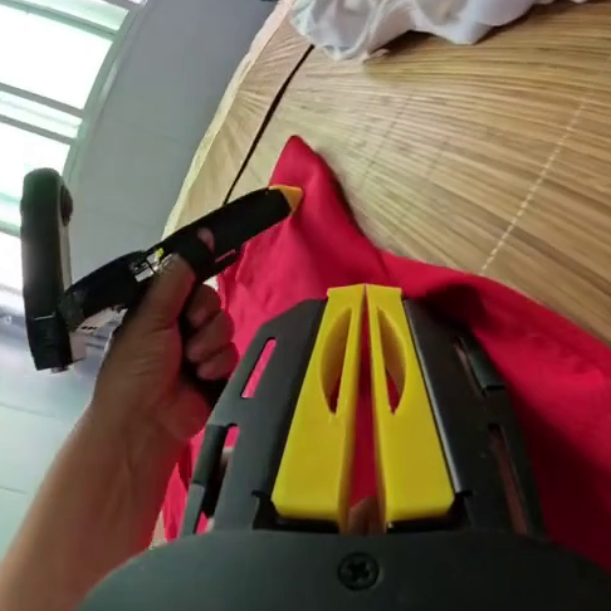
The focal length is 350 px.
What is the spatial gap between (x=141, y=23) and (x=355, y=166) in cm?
207.8

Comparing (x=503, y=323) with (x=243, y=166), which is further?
(x=243, y=166)

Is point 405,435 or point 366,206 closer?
point 405,435

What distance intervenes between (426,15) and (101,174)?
219.6 cm

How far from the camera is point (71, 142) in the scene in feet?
5.574

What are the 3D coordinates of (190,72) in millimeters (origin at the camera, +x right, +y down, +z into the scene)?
(-683, -1262, 1666)

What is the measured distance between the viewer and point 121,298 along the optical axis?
0.184 meters

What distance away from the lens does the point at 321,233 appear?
23.8 centimetres

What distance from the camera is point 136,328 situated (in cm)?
18.5

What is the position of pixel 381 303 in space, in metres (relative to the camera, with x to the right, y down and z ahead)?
(0.024, -0.001, 0.111)

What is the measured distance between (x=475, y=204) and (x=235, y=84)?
1.215m

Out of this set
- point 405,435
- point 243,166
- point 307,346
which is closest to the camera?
point 405,435

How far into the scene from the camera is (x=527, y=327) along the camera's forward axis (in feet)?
0.335

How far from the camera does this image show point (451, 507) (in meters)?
0.056

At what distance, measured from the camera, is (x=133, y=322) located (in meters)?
0.186

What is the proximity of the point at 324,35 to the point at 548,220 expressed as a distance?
26.3 centimetres

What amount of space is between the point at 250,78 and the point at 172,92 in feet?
3.784

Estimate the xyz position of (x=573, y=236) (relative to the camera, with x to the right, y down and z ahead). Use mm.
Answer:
(94, -25, 99)

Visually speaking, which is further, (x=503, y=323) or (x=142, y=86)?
(x=142, y=86)

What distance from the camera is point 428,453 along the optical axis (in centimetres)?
6.5

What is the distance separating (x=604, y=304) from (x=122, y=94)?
2246mm

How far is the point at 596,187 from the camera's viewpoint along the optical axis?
9.3 centimetres

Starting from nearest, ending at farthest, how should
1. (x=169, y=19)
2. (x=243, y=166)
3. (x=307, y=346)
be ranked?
(x=307, y=346) → (x=243, y=166) → (x=169, y=19)
